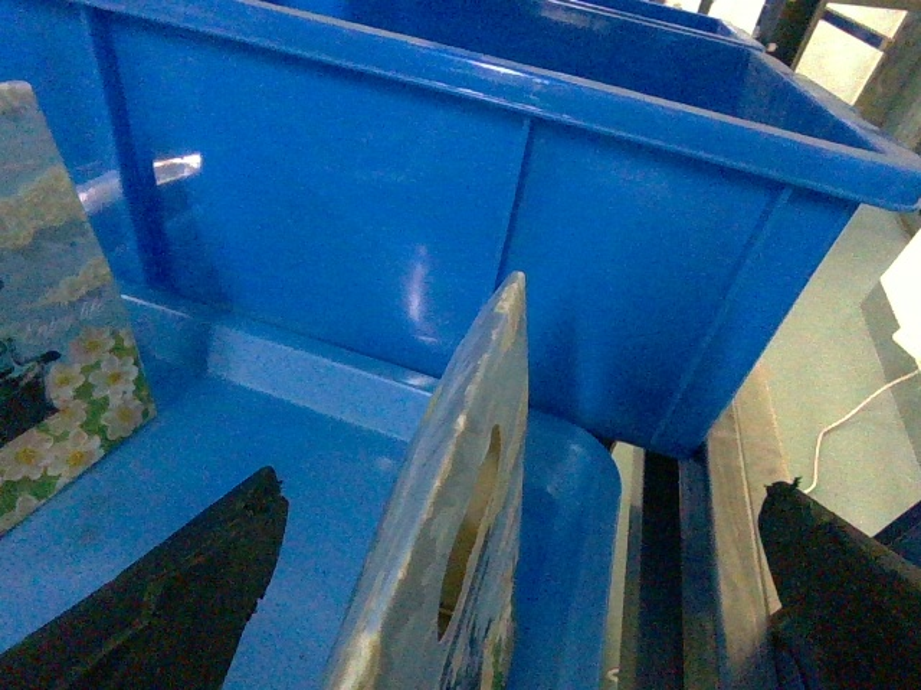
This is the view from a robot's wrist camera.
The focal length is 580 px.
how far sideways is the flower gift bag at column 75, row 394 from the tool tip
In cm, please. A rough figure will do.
Left: 18 cm.
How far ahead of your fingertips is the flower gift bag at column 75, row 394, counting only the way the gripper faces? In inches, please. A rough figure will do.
5 in.
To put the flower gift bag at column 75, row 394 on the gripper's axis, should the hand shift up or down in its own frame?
Down.
